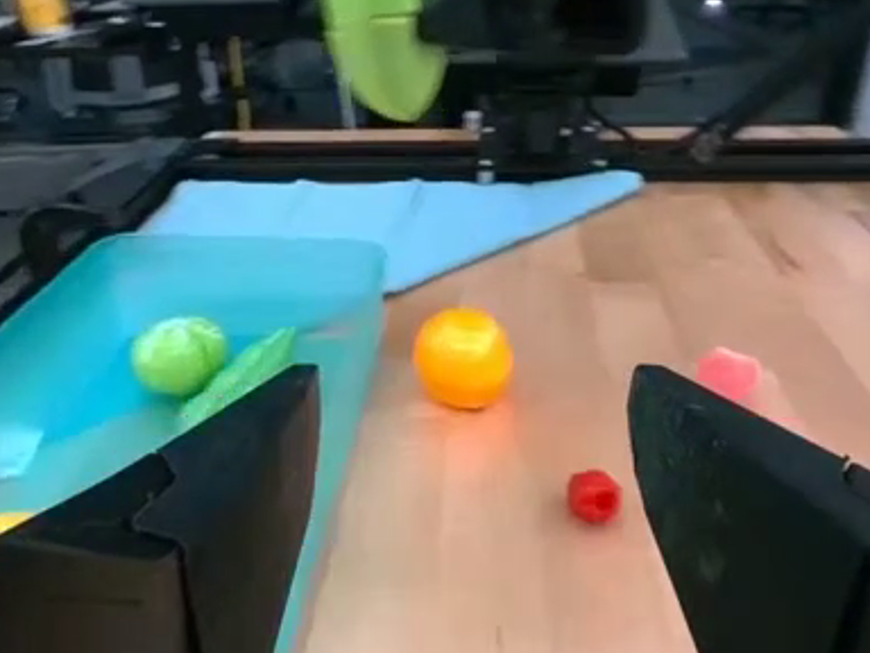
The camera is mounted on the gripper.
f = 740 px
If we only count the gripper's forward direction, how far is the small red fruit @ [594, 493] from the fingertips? 18 cm
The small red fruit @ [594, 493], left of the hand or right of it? right
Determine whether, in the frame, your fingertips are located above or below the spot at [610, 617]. above
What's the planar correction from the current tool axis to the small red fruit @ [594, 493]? right: 7 cm, then down: 15 cm
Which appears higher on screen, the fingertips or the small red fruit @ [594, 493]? the fingertips
